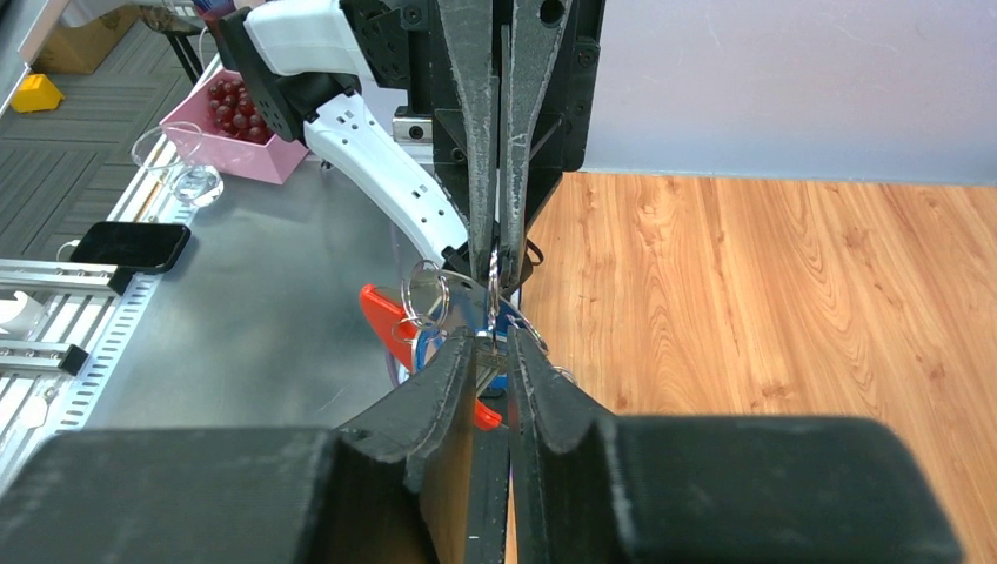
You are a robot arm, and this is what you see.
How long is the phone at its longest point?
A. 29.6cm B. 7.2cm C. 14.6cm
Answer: C
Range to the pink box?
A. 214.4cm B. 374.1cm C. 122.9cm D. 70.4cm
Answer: D
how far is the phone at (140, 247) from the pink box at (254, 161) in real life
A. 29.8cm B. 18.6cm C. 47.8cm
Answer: B
